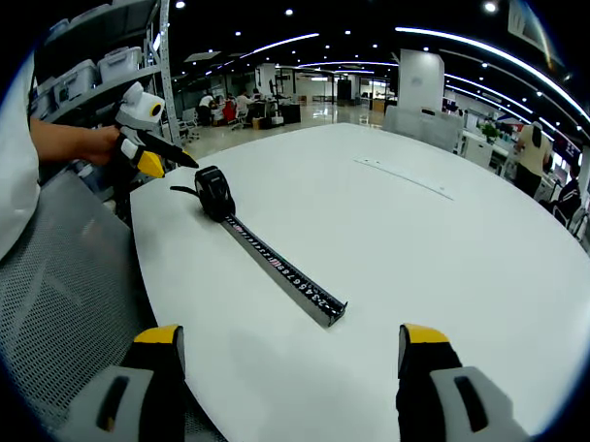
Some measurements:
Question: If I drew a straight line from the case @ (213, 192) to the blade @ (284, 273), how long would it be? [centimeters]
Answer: 18.4 cm

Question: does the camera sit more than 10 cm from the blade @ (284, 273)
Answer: yes

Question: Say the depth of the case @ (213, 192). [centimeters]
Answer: 31.6 cm

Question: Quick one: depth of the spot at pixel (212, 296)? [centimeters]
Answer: 21.7 cm

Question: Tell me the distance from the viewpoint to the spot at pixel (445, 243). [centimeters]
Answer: 27.0 cm

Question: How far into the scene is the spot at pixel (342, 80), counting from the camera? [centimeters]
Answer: 505.6 cm

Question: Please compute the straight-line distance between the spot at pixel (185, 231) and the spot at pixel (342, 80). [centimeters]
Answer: 659.4 cm

